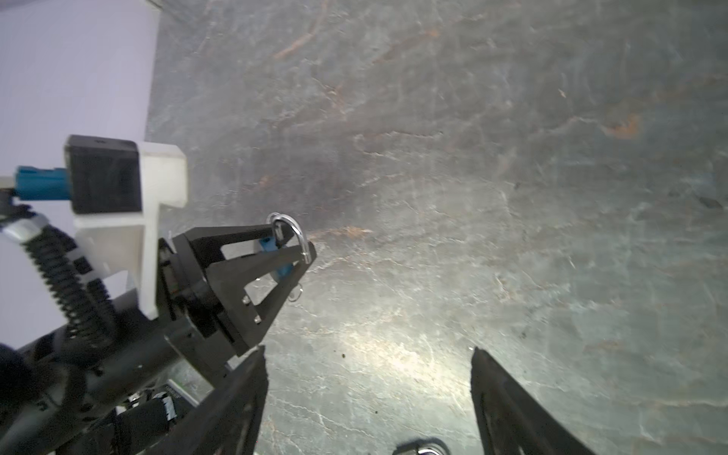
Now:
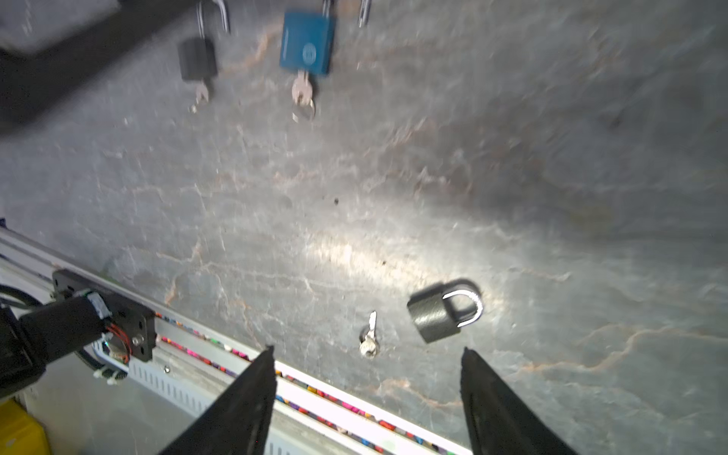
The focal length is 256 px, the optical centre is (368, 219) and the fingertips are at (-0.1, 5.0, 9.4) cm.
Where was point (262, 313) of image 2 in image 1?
[286, 437]
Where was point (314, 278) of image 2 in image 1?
[325, 414]
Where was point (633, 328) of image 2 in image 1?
out of view
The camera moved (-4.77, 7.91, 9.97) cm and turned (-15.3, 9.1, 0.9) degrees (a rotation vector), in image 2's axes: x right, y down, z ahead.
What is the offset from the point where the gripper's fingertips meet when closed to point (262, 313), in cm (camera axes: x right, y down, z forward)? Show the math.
In image 1: (286, 437)
Lens distortion: small, but non-square pixels can throw off triangulation
Depth by eye ≈ 25.9 cm
Right of the camera ≈ -10.8 cm
Down from the camera ≈ 9.0 cm
From the fingertips = (right, down, depth) - fingertips = (-10.8, 9.0, 25.9) - (-0.1, 5.0, 9.4) = (-10.7, 4.0, 16.5) cm
Between the fingers? no
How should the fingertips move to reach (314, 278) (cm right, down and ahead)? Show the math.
In image 1: (325, 414)
Lens distortion: small, but non-square pixels can throw off triangulation
Depth by eye ≈ 23.0 cm
Right of the camera ≈ -4.9 cm
Down from the camera ≈ 5.0 cm
From the fingertips = (right, down, depth) - fingertips = (-4.9, 5.0, 23.0) - (-0.1, 5.0, 9.4) = (-4.8, 0.0, 13.6) cm
Between the fingers? no
